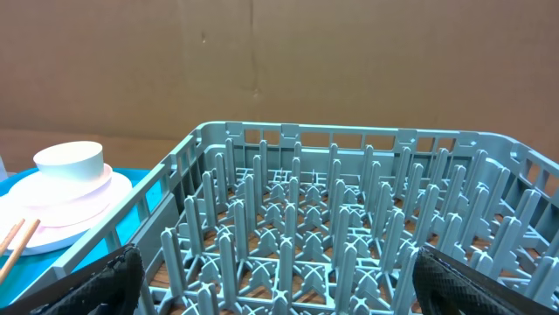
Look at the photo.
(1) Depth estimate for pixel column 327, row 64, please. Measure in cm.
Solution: about 53.9 centimetres
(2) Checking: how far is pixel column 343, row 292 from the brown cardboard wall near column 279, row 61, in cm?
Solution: about 43.2 centimetres
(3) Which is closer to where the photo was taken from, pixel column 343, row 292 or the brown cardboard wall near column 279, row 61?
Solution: pixel column 343, row 292
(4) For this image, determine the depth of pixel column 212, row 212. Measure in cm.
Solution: about 36.0 centimetres
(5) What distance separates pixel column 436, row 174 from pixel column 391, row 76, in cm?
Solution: about 20.1 centimetres
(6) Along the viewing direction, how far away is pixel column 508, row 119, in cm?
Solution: about 53.0 centimetres
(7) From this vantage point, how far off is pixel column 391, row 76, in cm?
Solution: about 53.0 centimetres
